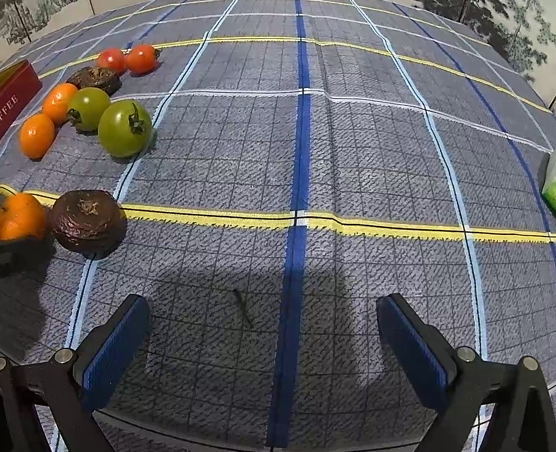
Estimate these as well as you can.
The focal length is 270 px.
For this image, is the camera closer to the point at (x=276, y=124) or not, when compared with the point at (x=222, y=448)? No.
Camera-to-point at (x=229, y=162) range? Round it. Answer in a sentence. The distance from the camera to the point at (x=229, y=162) is 6 in.
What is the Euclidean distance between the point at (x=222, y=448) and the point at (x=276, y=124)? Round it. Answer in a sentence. The segment joining the point at (x=222, y=448) and the point at (x=276, y=124) has a length of 7 in.
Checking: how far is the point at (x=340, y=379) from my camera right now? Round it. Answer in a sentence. Along the camera's viewing axis, the point at (x=340, y=379) is 4 in out.
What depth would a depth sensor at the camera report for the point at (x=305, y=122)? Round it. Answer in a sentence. The camera is separated from the point at (x=305, y=122) by 7 in.
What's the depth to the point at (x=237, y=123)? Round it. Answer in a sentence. From the viewpoint of this photo, the point at (x=237, y=123) is 7 in away.
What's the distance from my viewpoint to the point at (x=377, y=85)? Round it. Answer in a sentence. The range from the camera to the point at (x=377, y=85) is 8 in.
